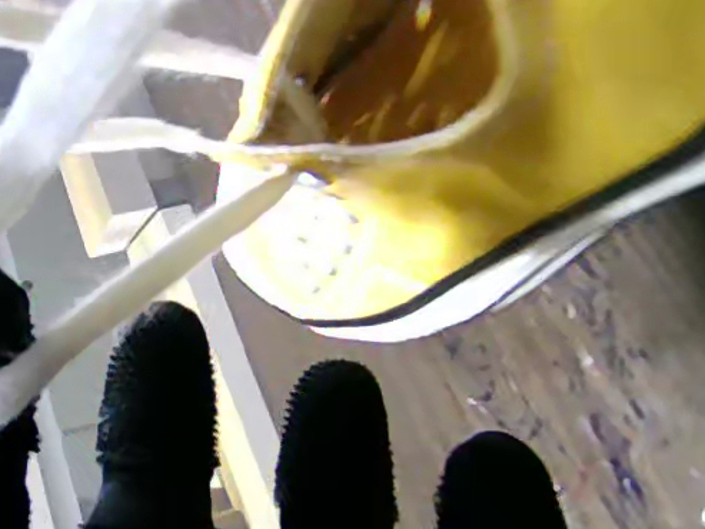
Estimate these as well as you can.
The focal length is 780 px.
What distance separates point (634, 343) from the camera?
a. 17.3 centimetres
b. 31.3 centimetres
a
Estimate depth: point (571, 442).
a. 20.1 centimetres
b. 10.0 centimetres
a
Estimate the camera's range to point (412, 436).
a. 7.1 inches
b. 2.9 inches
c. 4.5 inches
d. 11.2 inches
d
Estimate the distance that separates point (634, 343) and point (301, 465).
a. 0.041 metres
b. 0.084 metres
b
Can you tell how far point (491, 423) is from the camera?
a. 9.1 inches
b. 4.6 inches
a
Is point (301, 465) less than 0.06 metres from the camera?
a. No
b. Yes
a
